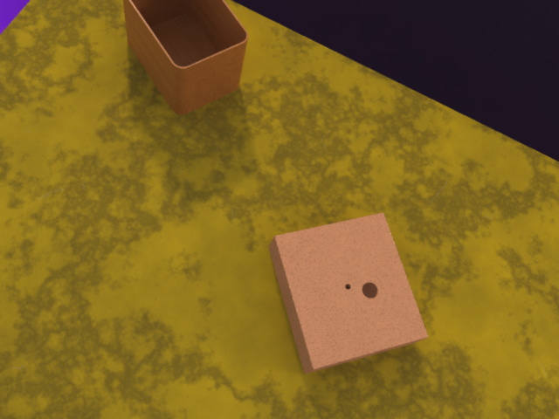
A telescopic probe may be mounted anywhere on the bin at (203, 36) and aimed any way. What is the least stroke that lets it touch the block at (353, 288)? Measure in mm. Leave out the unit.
163

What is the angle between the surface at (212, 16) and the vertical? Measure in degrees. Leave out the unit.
0

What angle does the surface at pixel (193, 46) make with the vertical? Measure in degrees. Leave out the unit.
90

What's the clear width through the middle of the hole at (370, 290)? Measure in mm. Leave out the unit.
15

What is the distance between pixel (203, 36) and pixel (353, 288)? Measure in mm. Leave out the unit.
318

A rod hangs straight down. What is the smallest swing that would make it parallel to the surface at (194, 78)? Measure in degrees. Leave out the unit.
0

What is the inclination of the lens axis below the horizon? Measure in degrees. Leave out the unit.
66

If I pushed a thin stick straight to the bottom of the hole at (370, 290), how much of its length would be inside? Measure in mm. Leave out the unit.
11

